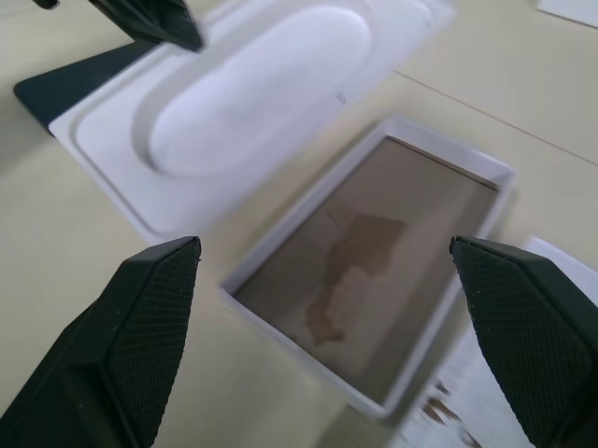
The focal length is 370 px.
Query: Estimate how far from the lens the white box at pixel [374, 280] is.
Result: 18.4 centimetres
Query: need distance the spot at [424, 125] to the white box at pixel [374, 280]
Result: 12.3 centimetres
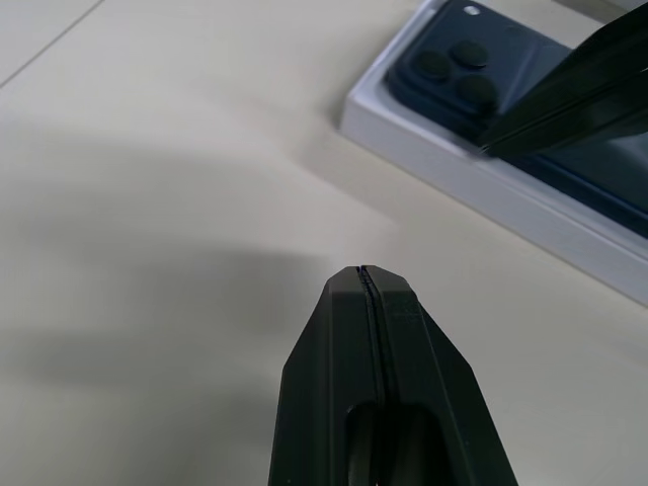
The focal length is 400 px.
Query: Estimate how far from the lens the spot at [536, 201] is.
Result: 14.1 centimetres
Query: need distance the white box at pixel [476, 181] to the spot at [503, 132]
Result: 2.0 centimetres
